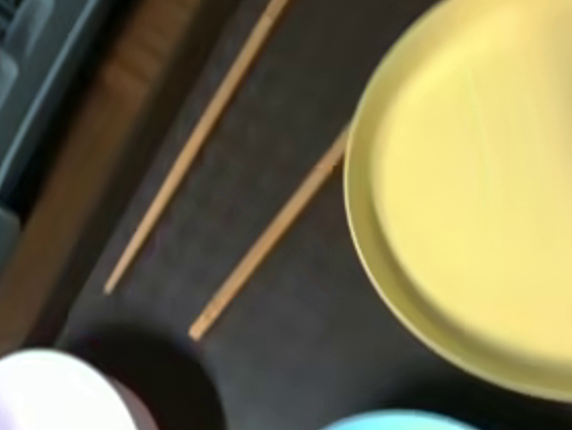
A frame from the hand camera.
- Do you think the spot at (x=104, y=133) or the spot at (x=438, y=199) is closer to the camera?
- the spot at (x=438, y=199)
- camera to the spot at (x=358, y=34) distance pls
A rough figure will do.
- 14 inches
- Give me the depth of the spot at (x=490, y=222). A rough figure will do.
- 12 inches
